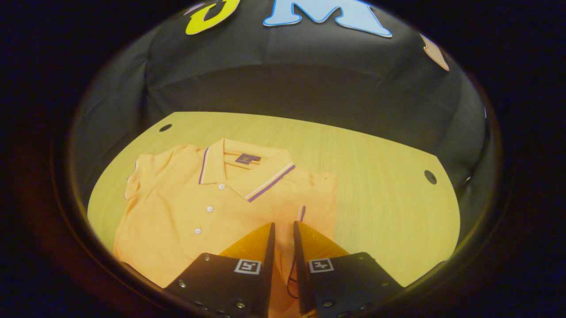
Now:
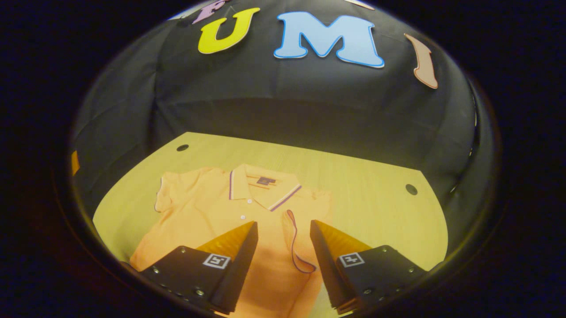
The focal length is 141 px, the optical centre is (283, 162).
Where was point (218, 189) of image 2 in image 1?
[189, 171]
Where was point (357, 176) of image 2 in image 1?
[369, 156]
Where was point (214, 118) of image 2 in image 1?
[200, 94]
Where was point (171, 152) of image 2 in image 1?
[153, 134]
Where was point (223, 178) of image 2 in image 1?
[197, 157]
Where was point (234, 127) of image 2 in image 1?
[221, 102]
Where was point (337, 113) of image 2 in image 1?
[341, 79]
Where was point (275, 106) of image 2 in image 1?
[266, 73]
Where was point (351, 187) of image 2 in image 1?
[363, 169]
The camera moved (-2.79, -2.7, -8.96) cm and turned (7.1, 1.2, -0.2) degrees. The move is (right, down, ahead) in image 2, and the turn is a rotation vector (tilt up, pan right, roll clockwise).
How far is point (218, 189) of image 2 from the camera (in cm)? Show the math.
Match in image 1: (189, 171)
Lens distortion: too large to triangulate
Estimated depth ~ 30.2 cm
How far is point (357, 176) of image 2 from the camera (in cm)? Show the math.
Match in image 1: (369, 156)
Lens distortion: too large to triangulate
Estimated depth ~ 36.7 cm
